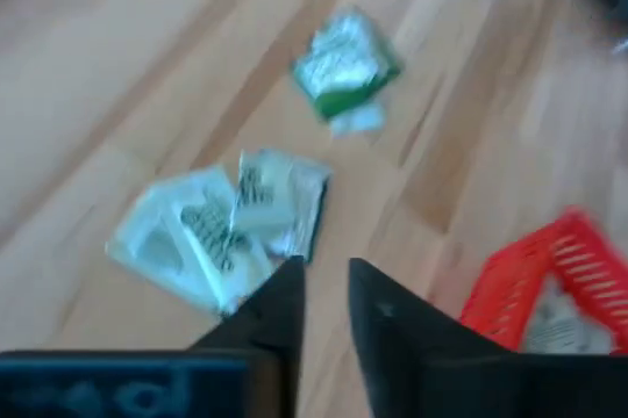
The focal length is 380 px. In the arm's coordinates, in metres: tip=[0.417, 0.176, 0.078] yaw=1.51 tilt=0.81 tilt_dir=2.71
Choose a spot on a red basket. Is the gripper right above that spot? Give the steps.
Red basket: pixel (566, 250)
Where the gripper would land: (262, 311)
Gap right in the picture ≈ 0.160 m
Gap up in the picture ≈ 0.035 m
Picture right, in the arm's axes = (cos(yaw), sin(yaw)) = (cos(1.51), sin(1.51)) = (0.061, 0.998)
Picture up, in the arm's axes = (-sin(yaw), cos(yaw)) = (-0.998, 0.061)
Move = gap right × picture right + gap up × picture up = 0.160 × (0.061, 0.998) + 0.035 × (-0.998, 0.061) = (-0.025, 0.162) m
Goal = tip + move = (0.417, 0.176) + (-0.025, 0.162) = (0.392, 0.338) m
Distance to move = √((-0.025)² + 0.162²) = 0.164 m
Lined up (within 0.02 m)? 0.164 ≥ 0.02, so no
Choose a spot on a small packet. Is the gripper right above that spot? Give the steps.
Small packet: pixel (347, 67)
Where the gripper would land: (262, 311)
Gap right in the picture ≈ 0.046 m
Gap up in the picture ≈ 0.148 m
Picture right, in the arm's axes = (cos(yaw), sin(yaw)) = (cos(1.51), sin(1.51)) = (0.061, 0.998)
Picture up, in the arm's axes = (-sin(yaw), cos(yaw)) = (-0.998, 0.061)
Move = gap right × picture right + gap up × picture up = 0.046 × (0.061, 0.998) + 0.148 × (-0.998, 0.061) = (-0.145, 0.055) m
Goal = tip + move = (0.417, 0.176) + (-0.145, 0.055) = (0.272, 0.231) m
Distance to move = √((-0.145)² + 0.055²) = 0.155 m
Lined up (within 0.02 m)? 0.155 ≥ 0.02, so no
